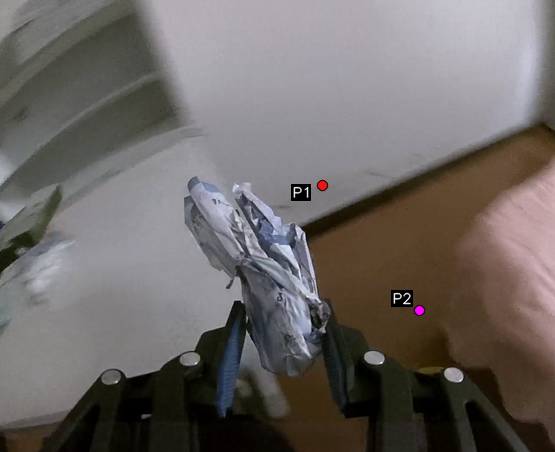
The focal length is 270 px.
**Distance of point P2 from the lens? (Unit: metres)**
0.744 metres

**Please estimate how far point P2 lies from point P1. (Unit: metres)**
0.551 metres

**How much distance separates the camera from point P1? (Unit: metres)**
0.953 metres

